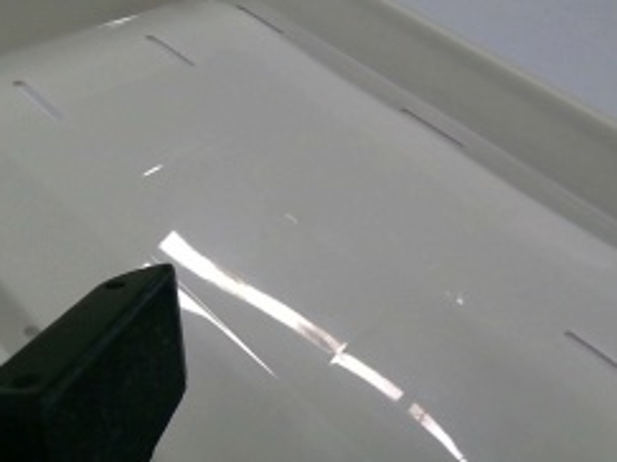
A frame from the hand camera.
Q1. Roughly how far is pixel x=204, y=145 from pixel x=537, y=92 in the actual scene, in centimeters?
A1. Around 13.8 cm, point to point.

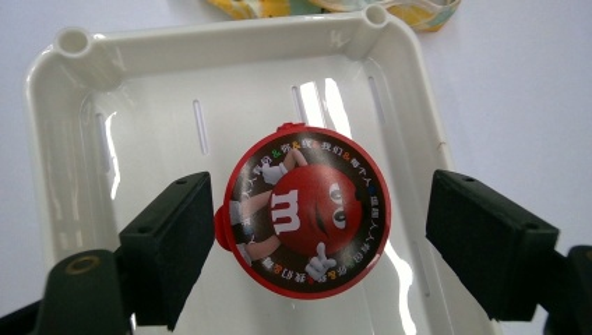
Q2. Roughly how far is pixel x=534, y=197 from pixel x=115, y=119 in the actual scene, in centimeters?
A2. Around 29.6 cm, point to point.

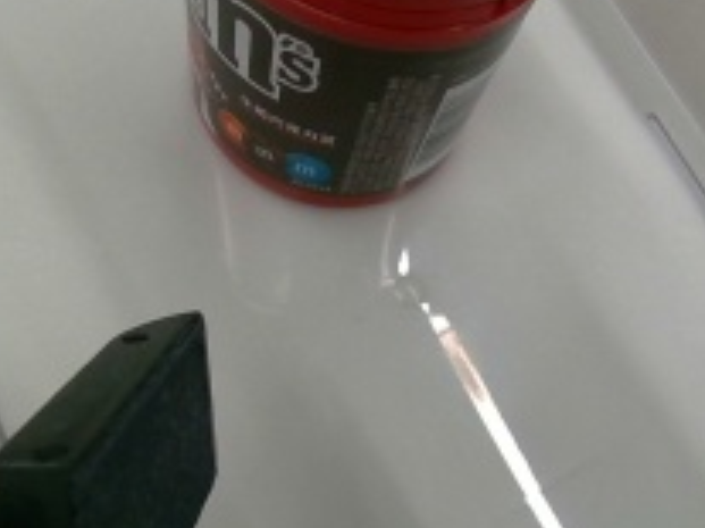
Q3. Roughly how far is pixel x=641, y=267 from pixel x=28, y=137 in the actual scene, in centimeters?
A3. Around 14.8 cm, point to point.

